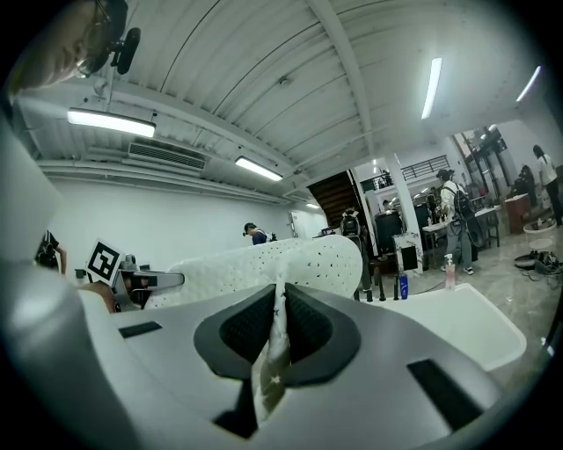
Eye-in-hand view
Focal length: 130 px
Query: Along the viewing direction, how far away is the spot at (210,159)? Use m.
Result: 2.171m.
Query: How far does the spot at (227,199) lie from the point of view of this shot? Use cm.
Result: 314.1cm.
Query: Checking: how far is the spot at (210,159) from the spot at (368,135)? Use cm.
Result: 294.6cm.
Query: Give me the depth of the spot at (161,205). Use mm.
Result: 1889mm.
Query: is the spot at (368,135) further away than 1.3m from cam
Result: Yep.
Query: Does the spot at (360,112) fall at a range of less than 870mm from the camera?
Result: Nope.
